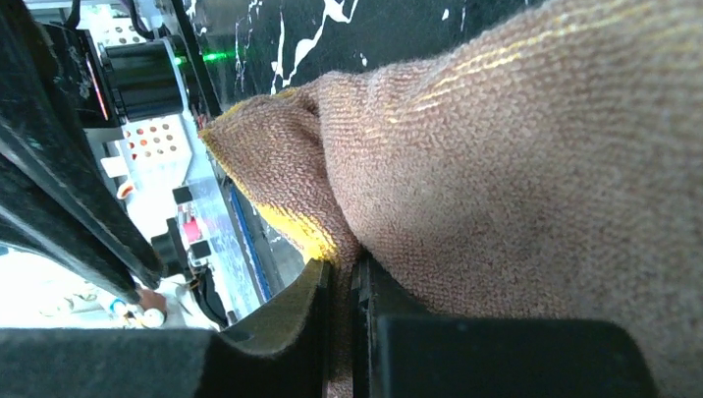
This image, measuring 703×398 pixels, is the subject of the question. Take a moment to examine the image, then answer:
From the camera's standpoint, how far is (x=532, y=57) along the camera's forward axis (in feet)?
0.18

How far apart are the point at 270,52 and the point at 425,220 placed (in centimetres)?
14.2

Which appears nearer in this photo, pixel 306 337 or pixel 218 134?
pixel 306 337

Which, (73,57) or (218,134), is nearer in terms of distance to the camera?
(218,134)

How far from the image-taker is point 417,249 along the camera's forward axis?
3.78 inches

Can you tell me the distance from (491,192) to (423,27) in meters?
0.05

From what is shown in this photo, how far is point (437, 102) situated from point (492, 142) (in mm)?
13

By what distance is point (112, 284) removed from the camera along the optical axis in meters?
0.10

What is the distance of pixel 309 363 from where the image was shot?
0.248 feet

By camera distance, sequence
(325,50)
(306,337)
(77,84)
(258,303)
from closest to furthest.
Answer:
(306,337), (325,50), (77,84), (258,303)

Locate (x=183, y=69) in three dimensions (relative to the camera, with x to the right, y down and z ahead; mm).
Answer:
(-138, -106, 357)

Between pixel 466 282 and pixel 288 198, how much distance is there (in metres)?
0.06

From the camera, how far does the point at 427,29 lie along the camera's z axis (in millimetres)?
101

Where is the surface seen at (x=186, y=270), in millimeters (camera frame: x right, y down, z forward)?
(-385, 168, 1008)

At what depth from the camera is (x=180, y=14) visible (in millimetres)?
364

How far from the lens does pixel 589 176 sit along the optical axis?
55 millimetres

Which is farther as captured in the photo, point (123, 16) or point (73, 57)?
point (123, 16)

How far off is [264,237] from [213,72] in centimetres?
12.8

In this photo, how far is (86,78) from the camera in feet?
1.07

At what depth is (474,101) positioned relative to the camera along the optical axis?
66 millimetres

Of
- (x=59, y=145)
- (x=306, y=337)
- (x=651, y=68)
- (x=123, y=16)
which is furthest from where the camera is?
(x=123, y=16)

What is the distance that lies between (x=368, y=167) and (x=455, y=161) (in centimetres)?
3.0

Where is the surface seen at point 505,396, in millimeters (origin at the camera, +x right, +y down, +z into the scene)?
(11, 14, 30)
